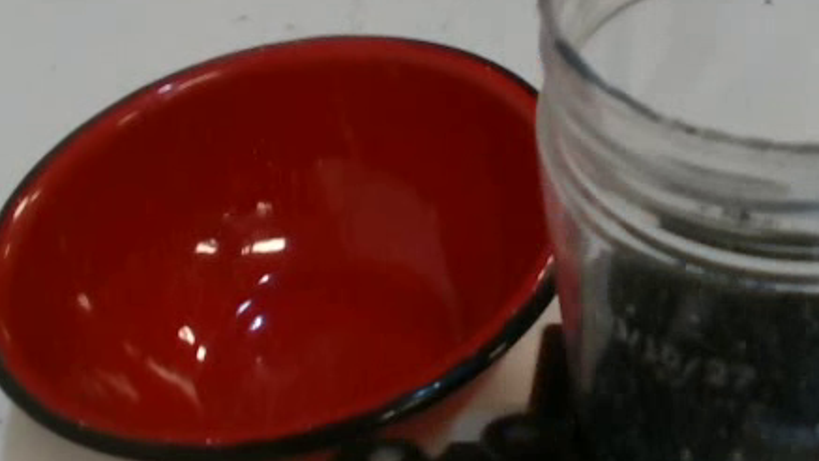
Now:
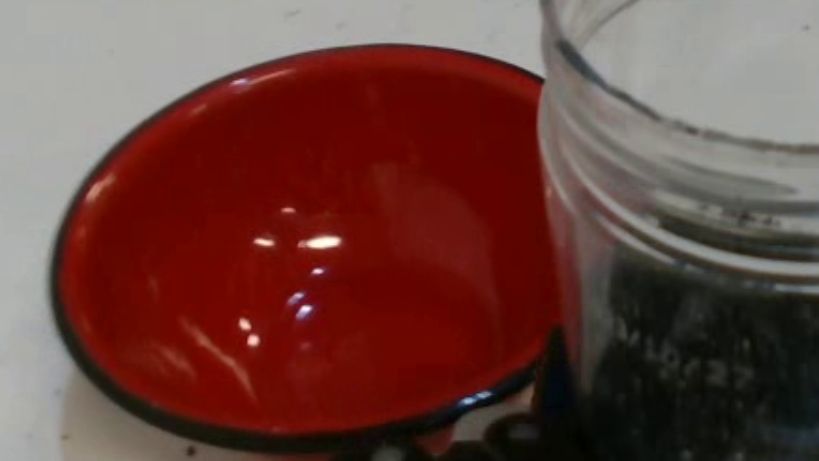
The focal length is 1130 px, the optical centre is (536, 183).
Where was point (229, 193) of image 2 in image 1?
[167, 201]
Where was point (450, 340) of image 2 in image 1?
[408, 339]
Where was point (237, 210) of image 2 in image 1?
[175, 218]
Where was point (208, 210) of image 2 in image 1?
[146, 220]
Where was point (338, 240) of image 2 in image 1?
[285, 243]
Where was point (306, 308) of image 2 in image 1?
[253, 315]
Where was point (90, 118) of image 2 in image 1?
[32, 138]
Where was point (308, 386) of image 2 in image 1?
[260, 397]
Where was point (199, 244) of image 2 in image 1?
[138, 256]
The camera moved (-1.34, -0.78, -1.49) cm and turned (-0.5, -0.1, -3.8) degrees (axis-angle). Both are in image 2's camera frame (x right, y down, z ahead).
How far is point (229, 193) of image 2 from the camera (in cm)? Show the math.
Match in image 1: (167, 201)
Lens distortion: small
Corrected for the turn = (167, 201) rotated by (0.5, 0.1, 3.8) degrees = (169, 167)
Shift in x = 169 − 229 = -60 px
Pixels from centre = 169 − 536 = -367 px
Depth = (focal length × move right − pixels from centre × move ahead) ÷ shift = (1130 × (-1.34) − (-367) × (-1.49)) ÷ (-60) = (-1514.2 − 546.83) ÷ (-60) = -2061.03 ÷ (-60) = 34.4 cm
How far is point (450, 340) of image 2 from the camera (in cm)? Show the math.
Match in image 1: (408, 339)
Lens distortion: small
Corrected for the turn = (408, 339) rotated by (0.5, 0.1, 3.8) degrees = (400, 320)
Shift in x = 400 − 450 = -50 px
Pixels from centre = 400 − 536 = -136 px
Depth = (focal length × move right − pixels from centre × move ahead) ÷ shift = (1130 × (-1.34) − (-136) × (-1.49)) ÷ (-50) = (-1514.2 − 202.64) ÷ (-50) = -1716.84 ÷ (-50) = 34.3 cm
